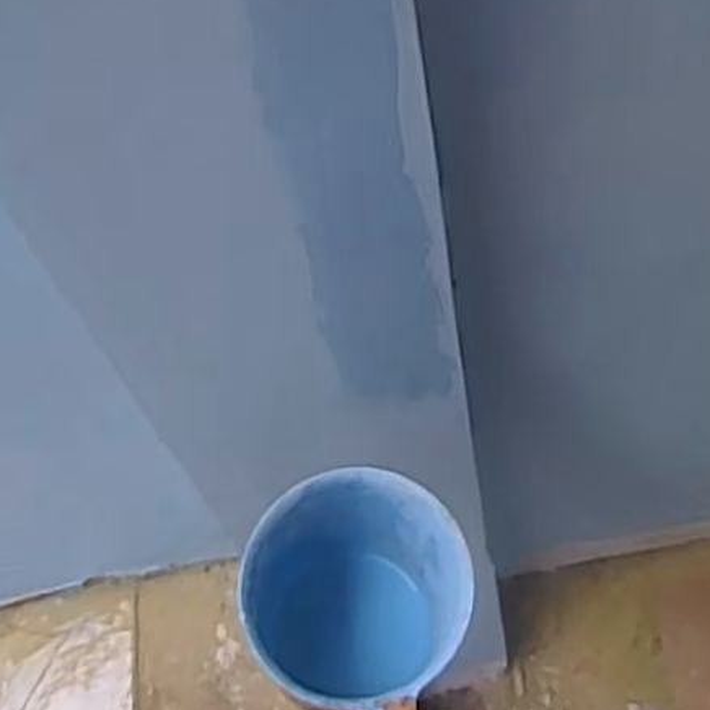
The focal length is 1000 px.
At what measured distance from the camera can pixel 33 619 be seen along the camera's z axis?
1.438 metres

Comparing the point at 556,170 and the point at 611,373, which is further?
the point at 611,373

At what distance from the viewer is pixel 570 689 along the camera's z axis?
1565 millimetres

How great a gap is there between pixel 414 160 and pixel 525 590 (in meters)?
1.154

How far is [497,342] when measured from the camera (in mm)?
1394

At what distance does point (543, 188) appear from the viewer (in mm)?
1292

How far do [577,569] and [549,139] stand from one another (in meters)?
0.725

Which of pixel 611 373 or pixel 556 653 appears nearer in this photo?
pixel 611 373

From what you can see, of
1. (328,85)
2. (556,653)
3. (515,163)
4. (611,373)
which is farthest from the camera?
(556,653)

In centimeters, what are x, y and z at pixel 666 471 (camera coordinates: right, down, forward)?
(47.8, 17.6, 150.7)

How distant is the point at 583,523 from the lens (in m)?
1.555

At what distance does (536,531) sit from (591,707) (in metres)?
0.268

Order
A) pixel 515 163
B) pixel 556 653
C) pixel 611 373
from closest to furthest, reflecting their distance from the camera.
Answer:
1. pixel 515 163
2. pixel 611 373
3. pixel 556 653

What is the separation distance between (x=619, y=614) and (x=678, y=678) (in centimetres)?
12.5

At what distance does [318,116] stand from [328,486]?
240 mm

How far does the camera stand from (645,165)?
1299mm

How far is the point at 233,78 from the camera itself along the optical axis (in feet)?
1.771

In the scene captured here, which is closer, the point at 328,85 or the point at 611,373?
the point at 328,85

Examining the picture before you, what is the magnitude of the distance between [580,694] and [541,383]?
0.493m

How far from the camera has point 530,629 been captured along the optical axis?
161.7 cm

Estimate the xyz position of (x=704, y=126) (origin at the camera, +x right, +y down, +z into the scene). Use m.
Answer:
(0.469, -0.306, 1.274)

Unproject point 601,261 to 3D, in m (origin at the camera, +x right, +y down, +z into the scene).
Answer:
(0.344, -0.130, 1.353)

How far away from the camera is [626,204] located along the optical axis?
52.09 inches
